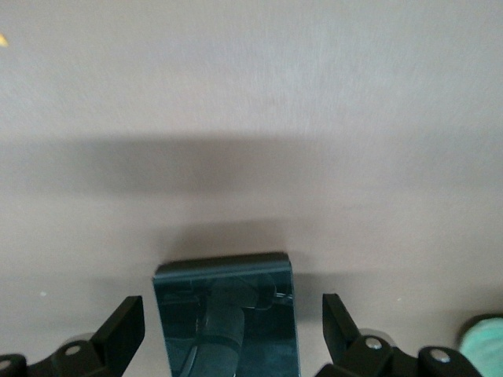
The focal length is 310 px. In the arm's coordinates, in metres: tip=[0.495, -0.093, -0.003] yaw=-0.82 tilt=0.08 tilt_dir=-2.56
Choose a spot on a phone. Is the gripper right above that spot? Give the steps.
Phone: pixel (228, 322)
Spot straight below the gripper: (233, 300)
Error right in the picture ≈ -0.002 m
Error up in the picture ≈ -0.004 m
Picture right, in the arm's axes = (cos(yaw), sin(yaw)) = (cos(-0.82), sin(-0.82)) = (0.682, -0.731)
Picture up, in the arm's axes = (-sin(yaw), cos(yaw)) = (0.731, 0.682)
Move = error right * picture right + error up * picture up = -0.002 * (0.682, -0.731) + (-0.004) * (0.731, 0.682) = (-0.004, -0.001) m
Target = tip + move = (0.495, -0.093) + (-0.004, -0.001) = (0.491, -0.094) m
Distance to move = sqrt((-0.004)^2 + (-0.001)^2) = 0.004 m
Lined up (within 0.02 m)? 0.004 < 0.02, so yes
